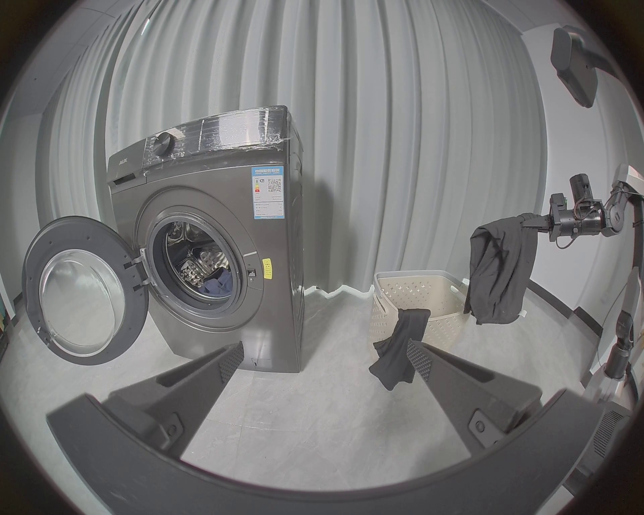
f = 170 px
The spot at pixel (297, 356) to the spot at pixel (279, 362), how far?
a: 7.9cm
b: 13.6cm
a
If I drew a straight line from the spot at pixel (370, 393) to the spot at pixel (381, 233), how long would it be?
a: 155.3cm
b: 85.2cm
b
What is the direct line distance between the spot at pixel (278, 149) and the spot at pixel (467, 339)?
a: 176.0cm
b: 116.3cm
b
Depth to the spot at pixel (467, 339), please.
a: 144.7cm
b: 71.3cm
b
How far off is the spot at pixel (279, 362) from whoever took this picture?
a: 98.0cm
b: 56.8cm
b
Please report the distance between the lens and the spot at pixel (189, 130).
a: 57.5cm
b: 27.4cm
b
